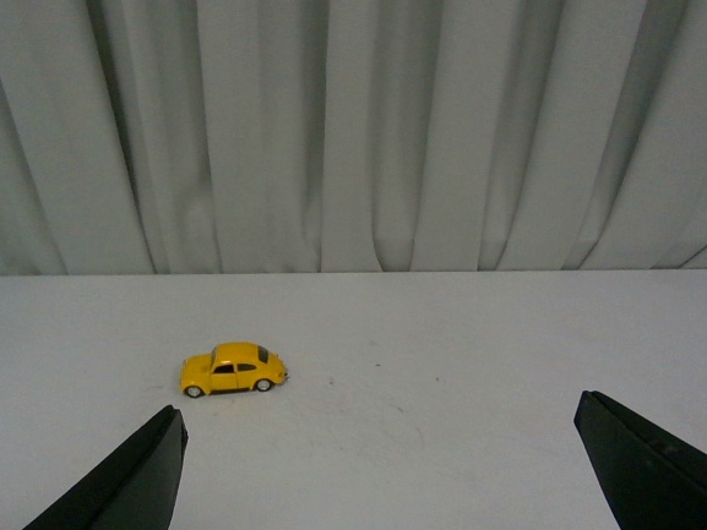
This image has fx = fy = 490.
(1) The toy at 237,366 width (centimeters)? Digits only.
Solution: 4.4
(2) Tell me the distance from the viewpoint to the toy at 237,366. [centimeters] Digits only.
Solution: 44.4
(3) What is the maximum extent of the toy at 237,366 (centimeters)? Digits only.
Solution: 9.5
